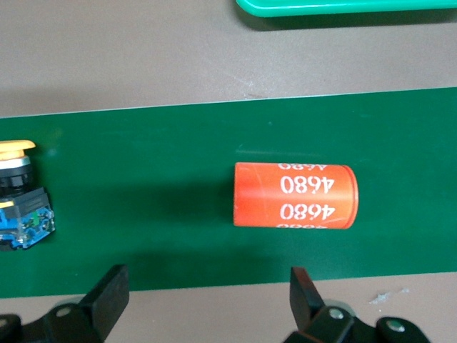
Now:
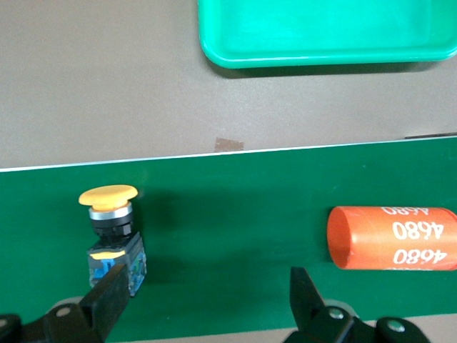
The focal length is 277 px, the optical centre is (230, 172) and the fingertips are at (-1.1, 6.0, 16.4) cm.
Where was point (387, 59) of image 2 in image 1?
[428, 5]
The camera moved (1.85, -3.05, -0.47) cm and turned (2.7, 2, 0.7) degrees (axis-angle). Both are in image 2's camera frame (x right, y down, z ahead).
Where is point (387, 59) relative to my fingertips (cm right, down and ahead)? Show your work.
In image 1: (428, 5)
Lens distortion: small
With the camera's turn undone = (428, 5) rotated by (-2.7, -2, -0.7) degrees = (407, 24)
Disparity in y = 24 - 59 = -35 px
Pixels from centre = 24 - 172 = -148 px
Depth = (focal length * move down - pixels from centre * move ahead) / disparity = (277 * (-3.05) - (-148) * (-0.47)) / (-35) = (-844.85 - 69.56) / (-35) = -914.41 / (-35) = 26.1 cm
Right of the camera ~ 15.0 cm
Down from the camera ~ -10.8 cm
From the fingertips = (right, down, depth) - fingertips = (15.0, -10.8, 26.1) - (-1.1, 6.0, 16.4) = (16.1, -16.8, 9.7) cm
Between the fingers? no
